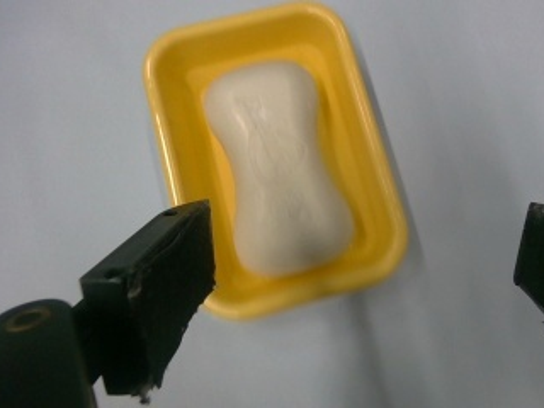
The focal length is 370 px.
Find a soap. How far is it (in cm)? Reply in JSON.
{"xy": [277, 170], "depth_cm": 14.9}
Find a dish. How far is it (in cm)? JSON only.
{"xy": [376, 194], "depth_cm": 16.1}
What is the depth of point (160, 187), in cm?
18.8
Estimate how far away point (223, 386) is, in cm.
17.8
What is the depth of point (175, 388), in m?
0.177
